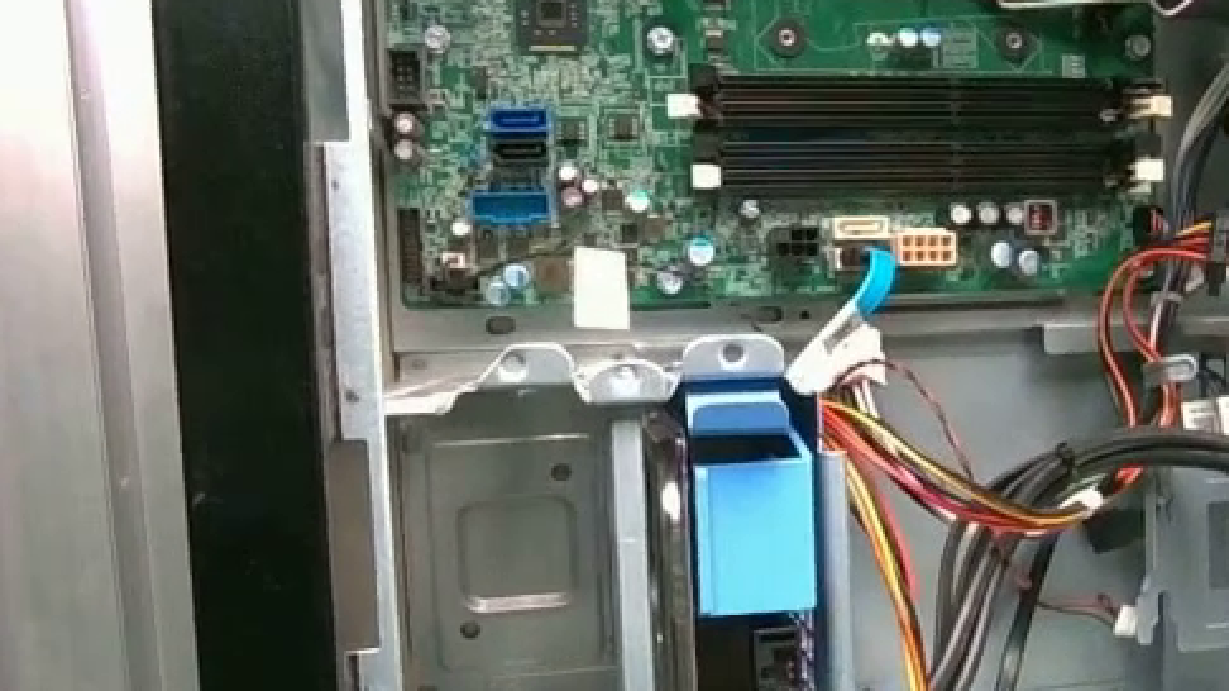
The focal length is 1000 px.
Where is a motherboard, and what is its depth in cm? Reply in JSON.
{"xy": [701, 44], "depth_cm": 31.1}
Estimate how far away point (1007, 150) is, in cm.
32.6
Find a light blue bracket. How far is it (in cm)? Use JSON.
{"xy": [752, 454], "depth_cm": 17.8}
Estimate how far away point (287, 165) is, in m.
0.143
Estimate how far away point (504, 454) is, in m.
0.322
